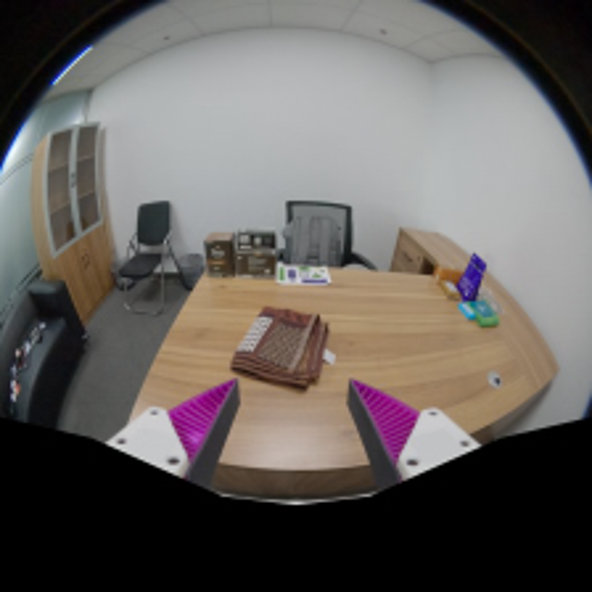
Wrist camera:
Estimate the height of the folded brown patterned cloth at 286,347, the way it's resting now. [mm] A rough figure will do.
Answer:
54 millimetres
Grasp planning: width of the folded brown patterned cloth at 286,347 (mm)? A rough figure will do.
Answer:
182 millimetres
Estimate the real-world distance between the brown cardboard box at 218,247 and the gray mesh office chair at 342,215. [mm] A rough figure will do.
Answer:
905 millimetres
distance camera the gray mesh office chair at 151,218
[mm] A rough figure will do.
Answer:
1655 millimetres
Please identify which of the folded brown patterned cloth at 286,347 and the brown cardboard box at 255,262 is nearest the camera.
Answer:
the folded brown patterned cloth
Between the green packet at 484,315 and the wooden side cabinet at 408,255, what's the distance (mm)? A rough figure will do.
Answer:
856 millimetres
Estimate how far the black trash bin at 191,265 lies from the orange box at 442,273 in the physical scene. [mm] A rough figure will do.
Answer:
1924 millimetres
